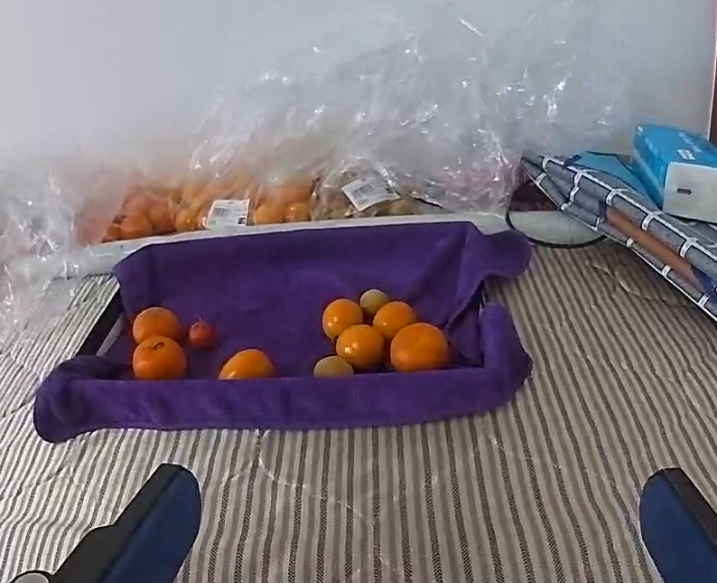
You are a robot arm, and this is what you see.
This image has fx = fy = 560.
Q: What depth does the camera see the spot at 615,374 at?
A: Roughly 36.9 centimeters.
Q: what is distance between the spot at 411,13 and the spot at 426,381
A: Roughly 44.9 centimeters.
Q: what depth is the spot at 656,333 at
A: Roughly 39.8 centimeters.
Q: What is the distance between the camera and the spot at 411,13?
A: Roughly 58.5 centimeters.
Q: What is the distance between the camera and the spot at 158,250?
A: Roughly 54.1 centimeters.
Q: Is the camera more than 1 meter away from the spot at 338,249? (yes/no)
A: No.
